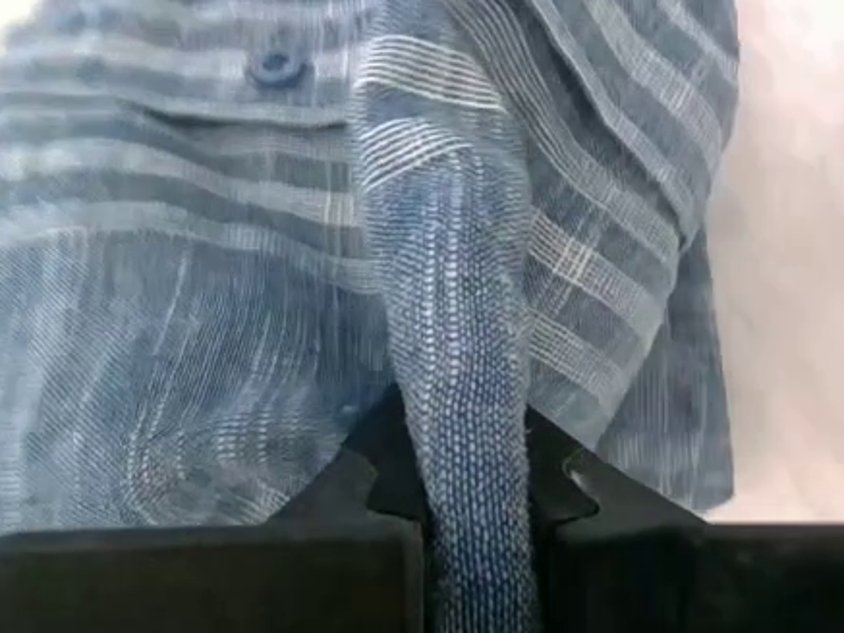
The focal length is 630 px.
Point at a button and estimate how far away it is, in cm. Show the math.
Location: (277, 66)
Edge pixels: (250, 69), (304, 69)
Apparent size = 304 - 250 = 54 px
Real size ≈ 1.4 cm
Depth = focal length · real size / apparent size = 630 · 1.4 / 54 = 16.3 cm
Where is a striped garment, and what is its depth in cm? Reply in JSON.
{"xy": [225, 89], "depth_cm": 15.6}
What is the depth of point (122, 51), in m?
0.156
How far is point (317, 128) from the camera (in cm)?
14.9
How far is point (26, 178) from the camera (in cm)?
13.8
